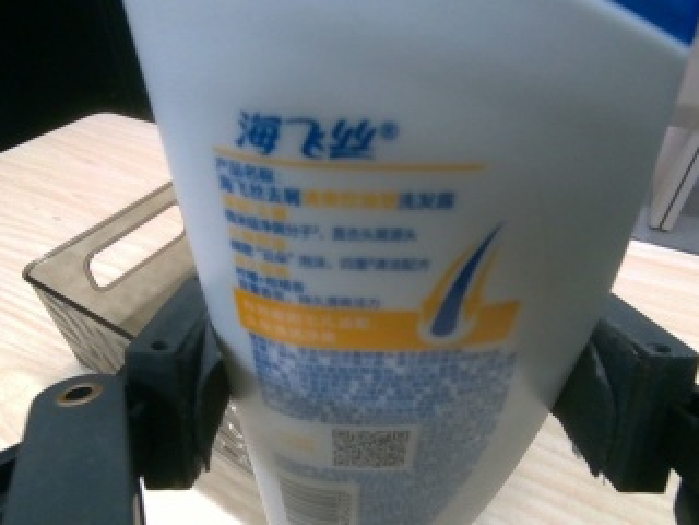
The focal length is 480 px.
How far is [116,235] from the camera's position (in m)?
0.306

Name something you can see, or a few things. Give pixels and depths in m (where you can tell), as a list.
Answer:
- bottle (403, 243): 0.045 m
- bin (112, 276)

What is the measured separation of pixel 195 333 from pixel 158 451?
1.8 cm

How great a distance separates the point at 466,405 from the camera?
0.061m

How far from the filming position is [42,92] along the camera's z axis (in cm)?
111.2

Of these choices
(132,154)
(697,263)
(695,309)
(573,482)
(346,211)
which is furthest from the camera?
(132,154)

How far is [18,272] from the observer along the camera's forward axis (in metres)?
0.383

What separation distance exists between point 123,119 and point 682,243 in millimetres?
1351

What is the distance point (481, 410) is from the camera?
0.063 m

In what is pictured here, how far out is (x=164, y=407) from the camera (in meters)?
0.066

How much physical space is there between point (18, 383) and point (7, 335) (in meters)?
0.051

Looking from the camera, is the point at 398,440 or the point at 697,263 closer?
the point at 398,440

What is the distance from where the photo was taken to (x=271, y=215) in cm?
4.5

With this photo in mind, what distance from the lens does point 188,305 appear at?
7.7 centimetres

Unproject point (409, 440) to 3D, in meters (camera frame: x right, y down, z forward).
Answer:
(0.008, 0.024, 0.064)

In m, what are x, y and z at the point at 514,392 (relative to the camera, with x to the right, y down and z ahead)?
(0.022, 0.017, 0.063)

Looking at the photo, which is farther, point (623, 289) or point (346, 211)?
point (623, 289)

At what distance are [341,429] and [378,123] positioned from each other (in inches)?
1.59
